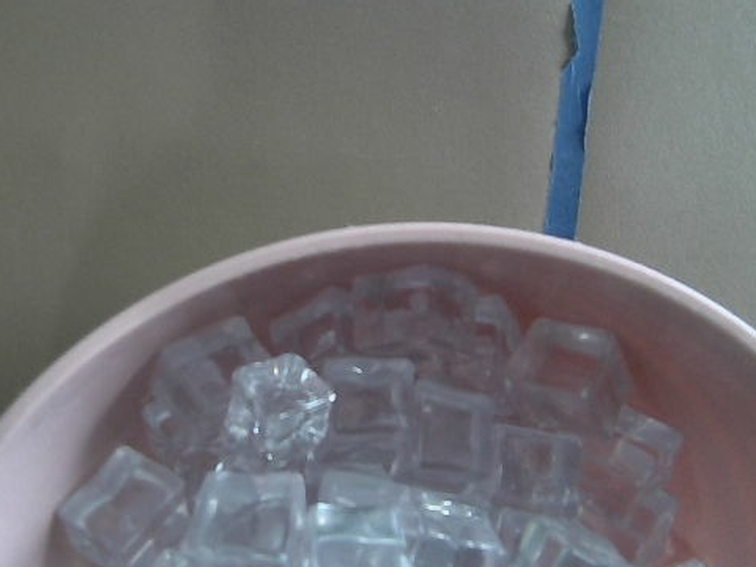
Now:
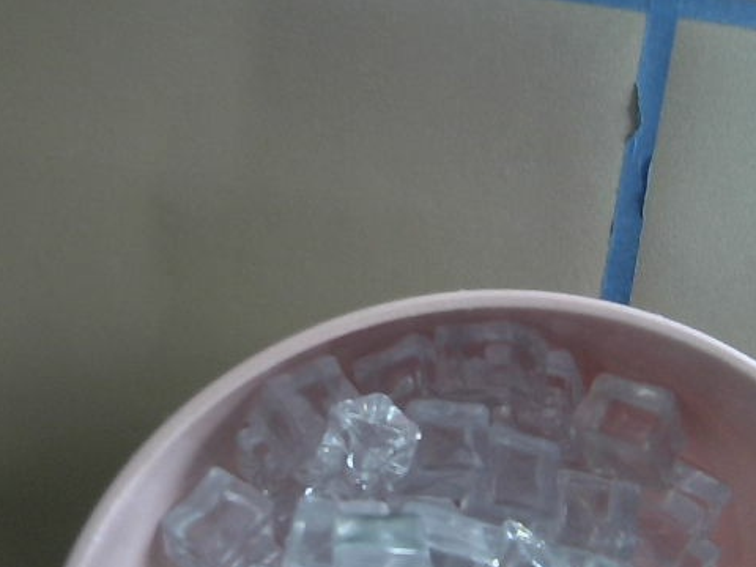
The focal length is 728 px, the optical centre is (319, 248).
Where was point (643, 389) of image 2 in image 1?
[583, 333]
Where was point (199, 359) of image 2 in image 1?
hidden
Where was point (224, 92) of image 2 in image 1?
[121, 36]
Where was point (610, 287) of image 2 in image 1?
[552, 227]
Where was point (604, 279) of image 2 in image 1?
[545, 219]
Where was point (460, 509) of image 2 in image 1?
[390, 475]
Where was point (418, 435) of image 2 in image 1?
[331, 396]
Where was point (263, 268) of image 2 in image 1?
[177, 228]
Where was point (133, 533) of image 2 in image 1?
[18, 522]
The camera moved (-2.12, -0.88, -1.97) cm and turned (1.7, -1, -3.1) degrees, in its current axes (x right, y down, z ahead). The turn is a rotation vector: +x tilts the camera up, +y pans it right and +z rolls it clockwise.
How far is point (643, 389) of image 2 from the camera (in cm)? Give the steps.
Same point in image 1: (583, 333)
Lens distortion: small
Corrected for the turn = (583, 333) rotated by (-1.7, 1, 3.1) degrees = (593, 370)
Disparity in x = 593 − 643 = -50 px
Pixels from centre = 593 − 319 = 274 px
Depth = (focal length × move right − pixels from centre × move ahead) ÷ disparity = (728 × (-2.12) − 274 × (-1.97)) ÷ (-50) = (-1543.36 − (-539.78)) ÷ (-50) = -1003.58 ÷ (-50) = 20.1 cm
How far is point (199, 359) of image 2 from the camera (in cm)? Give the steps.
Same point in image 1: hidden, so can't triangulate
Estimated depth ≈ 25.0 cm
